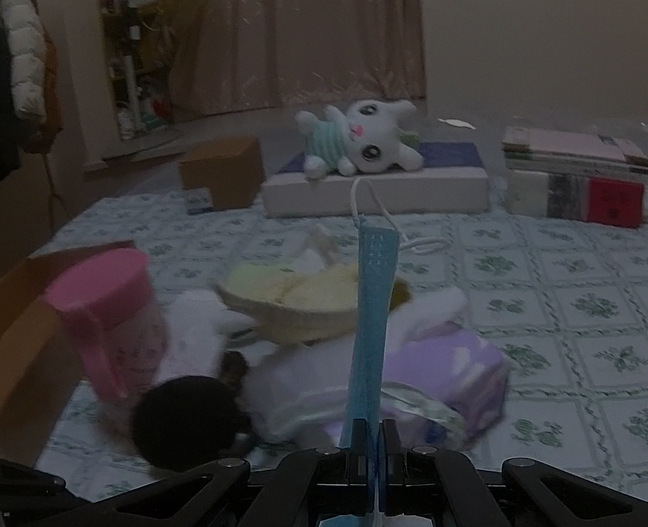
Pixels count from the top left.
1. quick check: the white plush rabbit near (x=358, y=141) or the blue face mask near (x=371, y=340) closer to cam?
blue face mask
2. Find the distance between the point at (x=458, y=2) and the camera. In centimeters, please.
124.6
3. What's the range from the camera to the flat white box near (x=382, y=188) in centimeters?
66.8
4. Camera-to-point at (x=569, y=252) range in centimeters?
50.7
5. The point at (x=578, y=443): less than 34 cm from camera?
Yes
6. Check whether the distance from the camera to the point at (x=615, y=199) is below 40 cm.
No
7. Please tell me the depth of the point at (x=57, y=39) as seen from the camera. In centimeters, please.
147.4
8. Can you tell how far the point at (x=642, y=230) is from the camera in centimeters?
54.7
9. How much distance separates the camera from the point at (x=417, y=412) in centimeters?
21.7
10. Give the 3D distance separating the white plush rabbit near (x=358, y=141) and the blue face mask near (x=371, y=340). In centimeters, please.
57.0
